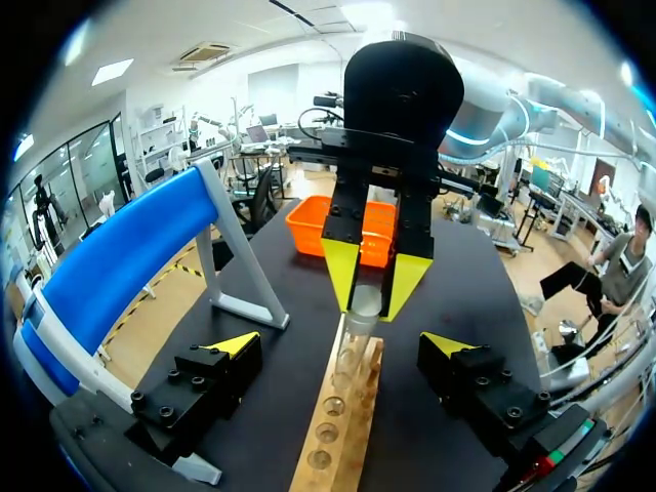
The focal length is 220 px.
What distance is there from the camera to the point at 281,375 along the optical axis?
0.906 ft

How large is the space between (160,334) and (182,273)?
2.101 feet

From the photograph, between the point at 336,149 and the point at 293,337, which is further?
the point at 293,337

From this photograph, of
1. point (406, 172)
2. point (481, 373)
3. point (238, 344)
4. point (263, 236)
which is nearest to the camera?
point (481, 373)

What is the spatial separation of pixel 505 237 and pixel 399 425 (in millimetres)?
2256

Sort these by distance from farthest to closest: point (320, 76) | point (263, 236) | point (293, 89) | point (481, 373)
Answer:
point (293, 89), point (320, 76), point (263, 236), point (481, 373)

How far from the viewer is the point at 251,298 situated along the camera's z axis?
0.392 metres

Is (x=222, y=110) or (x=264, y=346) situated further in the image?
(x=222, y=110)

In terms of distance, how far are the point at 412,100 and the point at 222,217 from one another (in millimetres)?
226

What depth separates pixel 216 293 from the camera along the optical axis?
0.353 metres

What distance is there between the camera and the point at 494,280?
1.416 feet

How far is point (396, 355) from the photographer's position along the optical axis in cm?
30.6

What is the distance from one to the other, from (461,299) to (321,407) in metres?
0.350

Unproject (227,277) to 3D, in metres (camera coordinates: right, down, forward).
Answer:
(-0.246, 0.046, 0.435)

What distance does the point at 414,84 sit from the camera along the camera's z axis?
8.3 cm

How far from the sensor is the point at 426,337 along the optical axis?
0.302 feet

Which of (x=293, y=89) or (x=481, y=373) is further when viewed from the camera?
(x=293, y=89)

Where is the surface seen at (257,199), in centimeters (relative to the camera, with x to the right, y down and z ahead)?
(-36.8, -26.1, 92.2)

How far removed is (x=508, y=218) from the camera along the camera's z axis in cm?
173.5

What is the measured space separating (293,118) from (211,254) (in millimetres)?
5728

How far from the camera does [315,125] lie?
387.3cm

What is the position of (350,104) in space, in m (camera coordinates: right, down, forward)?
(0.007, -0.091, 0.107)

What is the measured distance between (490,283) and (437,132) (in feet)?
1.492
